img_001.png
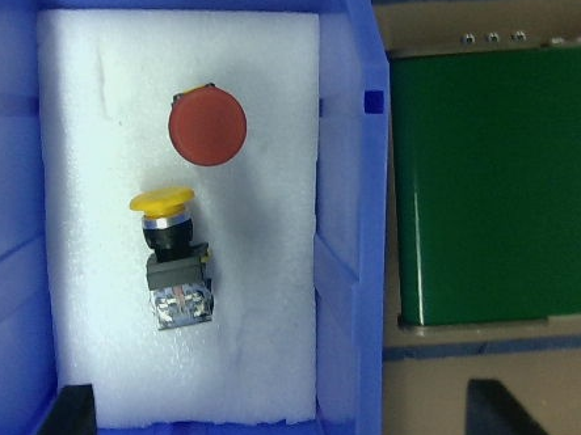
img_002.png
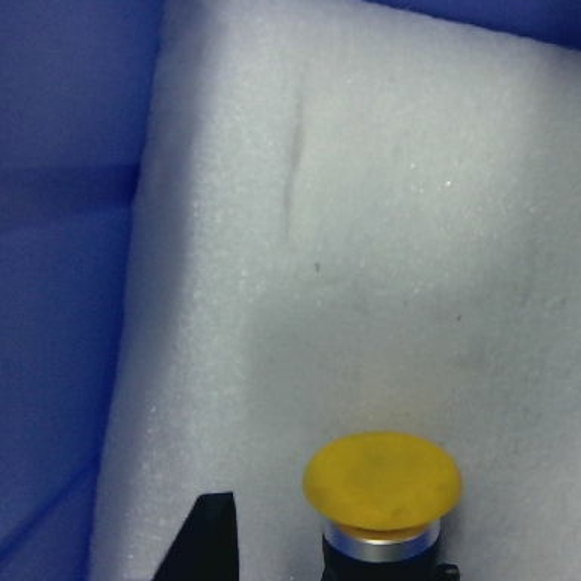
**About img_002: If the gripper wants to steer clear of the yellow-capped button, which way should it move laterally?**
Right

